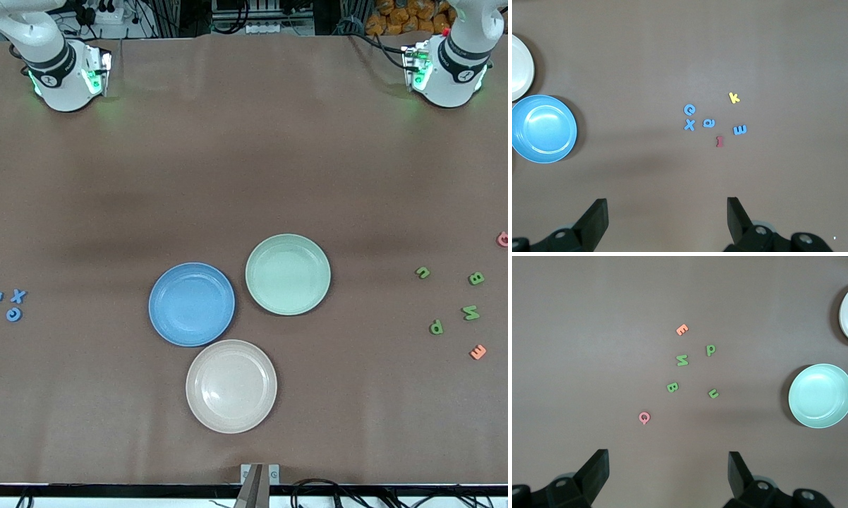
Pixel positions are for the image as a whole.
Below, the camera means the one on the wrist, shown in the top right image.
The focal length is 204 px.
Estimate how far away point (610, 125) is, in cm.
59.8
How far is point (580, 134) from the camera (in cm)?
60.0
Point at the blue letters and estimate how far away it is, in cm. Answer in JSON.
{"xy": [705, 121], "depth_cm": 59.8}
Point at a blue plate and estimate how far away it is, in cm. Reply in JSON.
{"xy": [543, 129], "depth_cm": 59.2}
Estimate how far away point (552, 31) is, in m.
0.568
